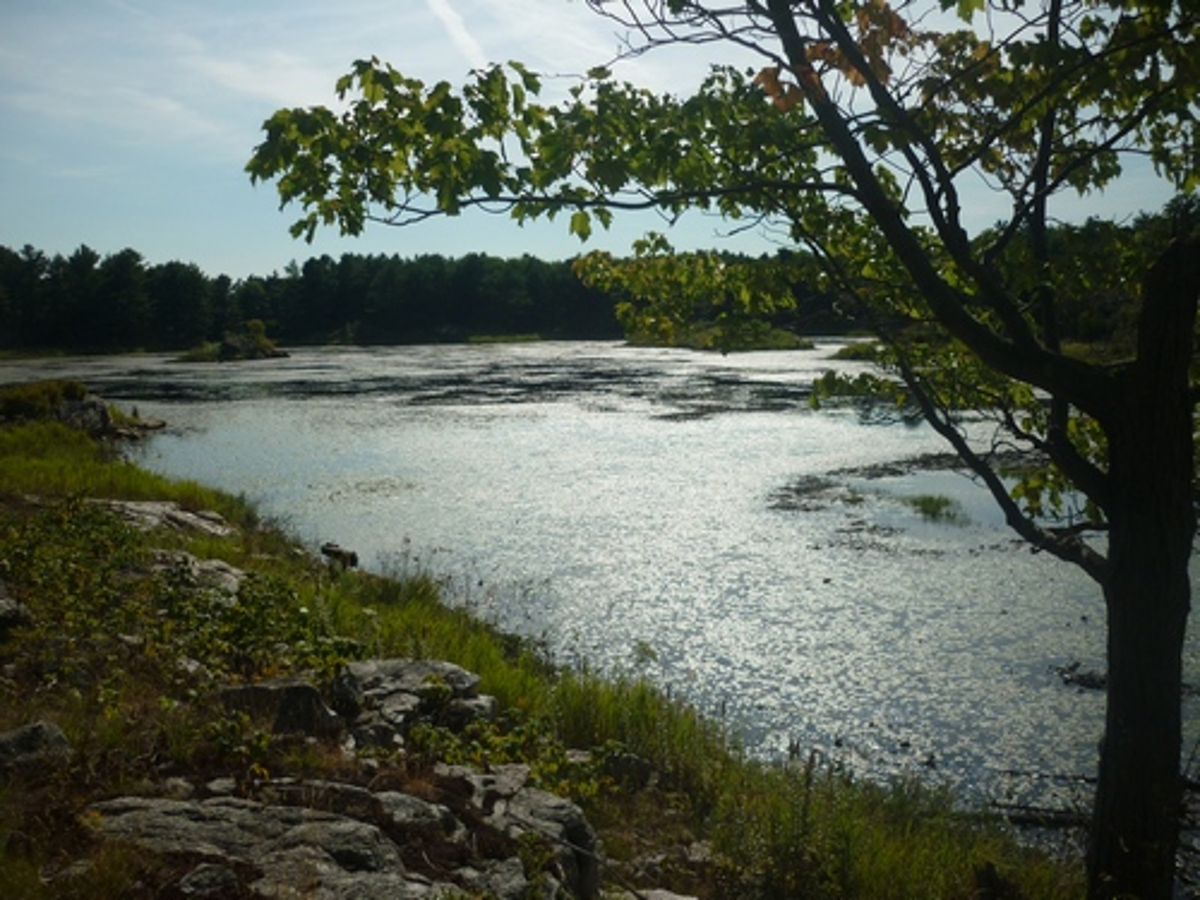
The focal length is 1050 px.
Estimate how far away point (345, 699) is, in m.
7.152
